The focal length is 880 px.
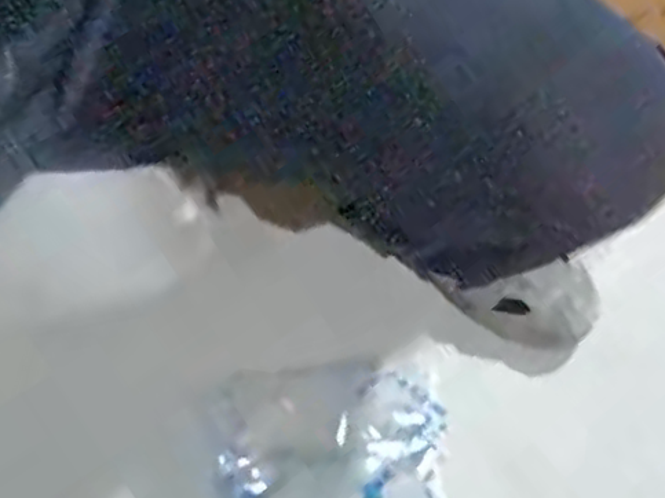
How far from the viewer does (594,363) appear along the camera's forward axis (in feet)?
2.354

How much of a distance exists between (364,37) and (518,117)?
81 millimetres

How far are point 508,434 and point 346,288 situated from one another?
183 millimetres

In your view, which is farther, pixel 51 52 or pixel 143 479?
pixel 143 479

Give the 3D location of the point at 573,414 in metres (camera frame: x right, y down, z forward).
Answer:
(0.196, 0.135, 0.706)

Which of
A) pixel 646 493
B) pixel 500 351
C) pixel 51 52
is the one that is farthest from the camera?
pixel 500 351

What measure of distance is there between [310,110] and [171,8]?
79mm

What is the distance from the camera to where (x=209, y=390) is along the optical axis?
73.5 cm

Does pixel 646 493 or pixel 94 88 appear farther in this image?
pixel 646 493

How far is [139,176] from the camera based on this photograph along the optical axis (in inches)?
29.72

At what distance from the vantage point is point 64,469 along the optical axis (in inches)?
28.29

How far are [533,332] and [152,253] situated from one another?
0.321m

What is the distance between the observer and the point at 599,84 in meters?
0.369

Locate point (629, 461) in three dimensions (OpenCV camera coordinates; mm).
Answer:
(233, 168, 679)

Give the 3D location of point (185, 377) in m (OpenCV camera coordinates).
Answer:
(-0.116, 0.102, 0.738)

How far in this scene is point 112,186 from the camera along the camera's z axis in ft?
2.478

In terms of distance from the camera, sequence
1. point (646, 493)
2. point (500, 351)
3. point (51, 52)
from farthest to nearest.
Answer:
point (500, 351) → point (646, 493) → point (51, 52)

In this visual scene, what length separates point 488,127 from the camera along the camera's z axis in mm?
399

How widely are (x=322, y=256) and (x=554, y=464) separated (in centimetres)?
25.9

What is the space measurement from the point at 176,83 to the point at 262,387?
1.186 feet

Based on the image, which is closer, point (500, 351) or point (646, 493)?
point (646, 493)

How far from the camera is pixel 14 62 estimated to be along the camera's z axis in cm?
42.3

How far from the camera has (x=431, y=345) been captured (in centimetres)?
74.8
